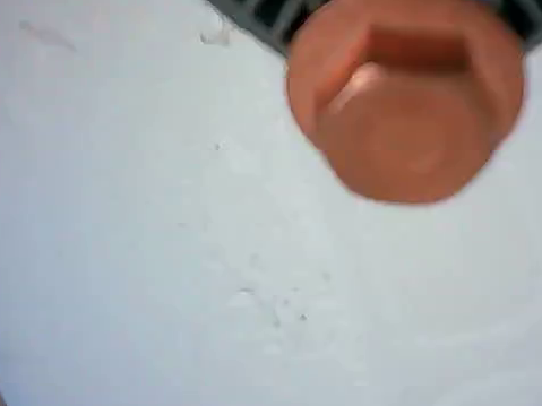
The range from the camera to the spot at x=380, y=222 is 302 mm.
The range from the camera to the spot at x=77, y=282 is 264 mm.
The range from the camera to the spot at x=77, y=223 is 266 mm.
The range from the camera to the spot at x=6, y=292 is 253 mm.
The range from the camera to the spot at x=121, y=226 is 272 mm.
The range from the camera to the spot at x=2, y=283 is 253 mm.
